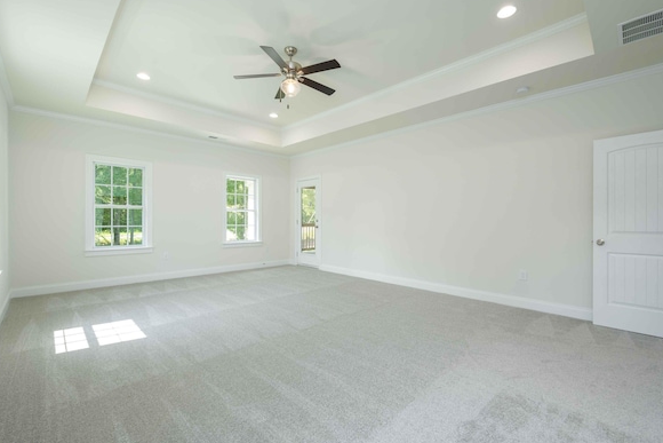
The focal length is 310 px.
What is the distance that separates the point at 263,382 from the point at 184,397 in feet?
1.62

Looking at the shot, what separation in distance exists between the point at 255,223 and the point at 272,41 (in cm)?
438

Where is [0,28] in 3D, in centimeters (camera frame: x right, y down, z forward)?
(-279, -163, 263)

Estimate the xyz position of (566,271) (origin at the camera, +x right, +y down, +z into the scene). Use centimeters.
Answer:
(279, 60, 362)

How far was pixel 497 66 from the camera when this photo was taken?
346 centimetres

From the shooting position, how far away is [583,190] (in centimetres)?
352

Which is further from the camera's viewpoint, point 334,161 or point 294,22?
point 334,161

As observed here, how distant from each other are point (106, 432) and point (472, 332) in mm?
3002

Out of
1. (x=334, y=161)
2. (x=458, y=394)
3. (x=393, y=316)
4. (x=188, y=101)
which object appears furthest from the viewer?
(x=334, y=161)

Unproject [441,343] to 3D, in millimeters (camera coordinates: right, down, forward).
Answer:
(1011, 1123, 2788)

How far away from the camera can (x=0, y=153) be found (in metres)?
3.54

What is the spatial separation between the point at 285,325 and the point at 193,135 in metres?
4.14

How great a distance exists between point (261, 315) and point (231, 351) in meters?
0.99

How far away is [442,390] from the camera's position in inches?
79.2

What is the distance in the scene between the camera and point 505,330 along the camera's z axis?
3.14 meters

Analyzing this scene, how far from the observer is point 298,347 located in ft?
8.87

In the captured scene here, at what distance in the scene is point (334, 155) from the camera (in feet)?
21.2

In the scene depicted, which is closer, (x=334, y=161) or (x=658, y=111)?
(x=658, y=111)

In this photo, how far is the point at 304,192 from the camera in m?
7.42

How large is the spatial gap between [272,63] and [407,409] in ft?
12.4

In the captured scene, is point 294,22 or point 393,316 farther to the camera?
point 393,316

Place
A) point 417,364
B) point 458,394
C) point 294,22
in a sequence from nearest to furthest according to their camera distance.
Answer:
point 458,394 < point 417,364 < point 294,22

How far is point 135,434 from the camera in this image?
5.21ft
